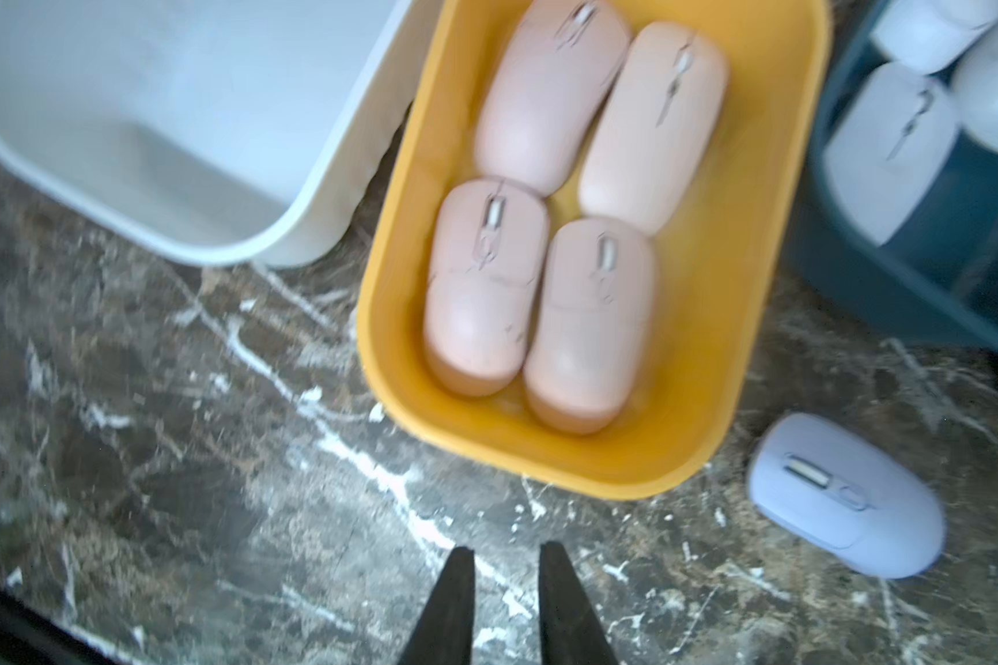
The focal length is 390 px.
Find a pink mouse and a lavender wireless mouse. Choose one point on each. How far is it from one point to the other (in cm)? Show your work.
Pink mouse: pixel (567, 49), depth ≈ 19.7 cm
Lavender wireless mouse: pixel (828, 486), depth ≈ 19.6 cm
Difference across the image ≈ 24.6 cm
Depth difference = 19.7 - 19.6 = 0.1 cm
Straight-line distance = √(difference across the image² + depth difference²) = √(24.6² + 0.1²) = 24.6 cm
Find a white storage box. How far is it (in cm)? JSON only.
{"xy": [205, 121], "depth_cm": 23.1}
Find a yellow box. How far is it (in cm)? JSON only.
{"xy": [721, 238], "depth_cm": 20.1}
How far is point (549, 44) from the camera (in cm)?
19.7
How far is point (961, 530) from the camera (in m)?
0.227
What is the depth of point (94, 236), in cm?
23.0
